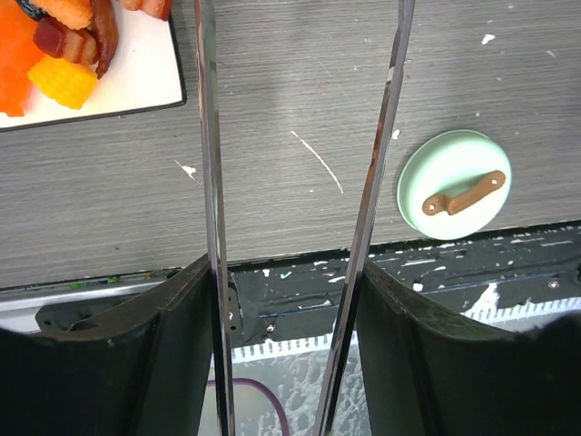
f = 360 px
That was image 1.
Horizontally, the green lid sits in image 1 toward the right.
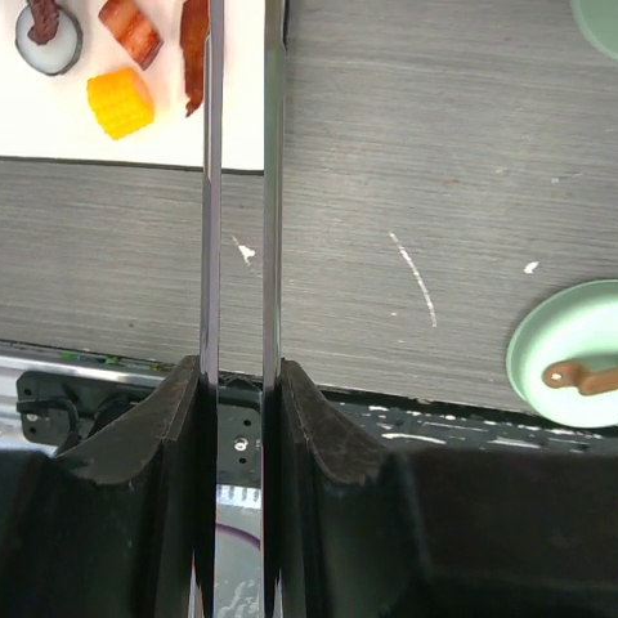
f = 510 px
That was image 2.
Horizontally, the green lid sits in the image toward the right.
